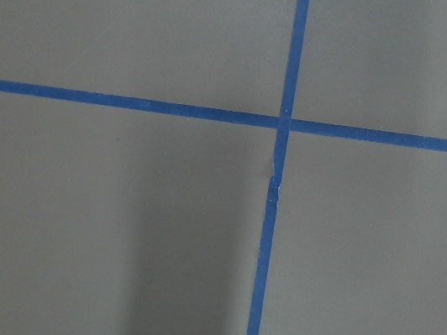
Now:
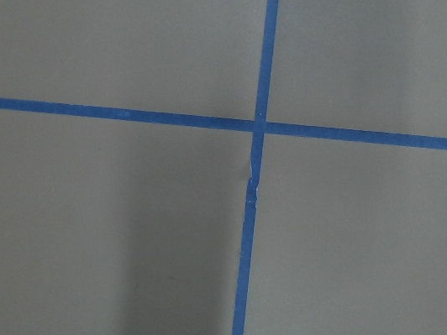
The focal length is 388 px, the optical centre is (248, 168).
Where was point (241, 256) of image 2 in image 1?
[259, 256]
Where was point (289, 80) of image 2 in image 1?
[317, 76]
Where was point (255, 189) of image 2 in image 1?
[277, 188]
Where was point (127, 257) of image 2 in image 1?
[142, 251]
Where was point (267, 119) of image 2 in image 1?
[293, 116]
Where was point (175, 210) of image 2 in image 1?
[193, 206]
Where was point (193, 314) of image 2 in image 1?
[208, 313]
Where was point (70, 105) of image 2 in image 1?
[90, 93]
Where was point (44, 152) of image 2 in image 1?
[61, 140]
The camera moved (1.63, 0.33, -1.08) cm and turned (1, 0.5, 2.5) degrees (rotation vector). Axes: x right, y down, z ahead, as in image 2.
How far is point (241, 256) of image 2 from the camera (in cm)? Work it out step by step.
Same point in image 1: (259, 256)
Lens distortion: small
Corrected for the turn = (259, 256) rotated by (-1, -0.5, -2.5) degrees = (260, 263)
Parallax in x = 260 − 241 = 19 px
Pixels from centre = 260 − 248 = 12 px
Depth = (focal length × move right − pixels from centre × move ahead) / parallax = (388 × 1.63 − 12 × (-1.08)) / 19 = (632.44 − (-12.96)) / 19 = 645.4 / 19 = 34.0 cm
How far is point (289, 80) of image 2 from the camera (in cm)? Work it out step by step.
Same point in image 1: (317, 76)
Lens distortion: small
Corrected for the turn = (317, 76) rotated by (-1, -0.5, -2.5) degrees = (309, 80)
Parallax in x = 309 − 289 = 20 px
Pixels from centre = 309 − 248 = 61 px
Depth = (focal length × move right − pixels from centre × move ahead) / parallax = (388 × 1.63 − 61 × (-1.08)) / 20 = (632.44 − (-65.88)) / 20 = 698.32 / 20 = 34.9 cm
